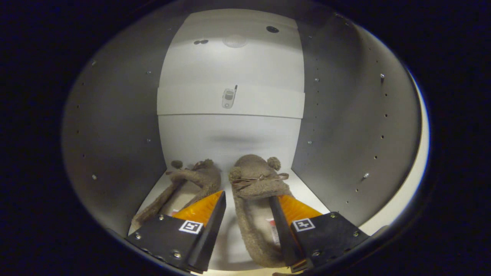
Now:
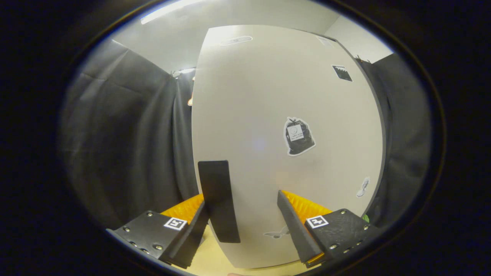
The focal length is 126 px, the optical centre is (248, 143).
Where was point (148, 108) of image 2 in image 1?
out of view
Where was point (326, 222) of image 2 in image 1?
on the gripper
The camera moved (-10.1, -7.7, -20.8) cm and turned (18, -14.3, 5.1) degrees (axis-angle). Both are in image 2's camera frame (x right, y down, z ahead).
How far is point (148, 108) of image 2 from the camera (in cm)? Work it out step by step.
In image 1: out of view, so can't triangulate
Depth by eye ≈ 57.2 cm
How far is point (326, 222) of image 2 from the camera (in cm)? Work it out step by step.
In image 1: it moves with the camera, so can't triangulate
Depth by eye ≈ 5.7 cm
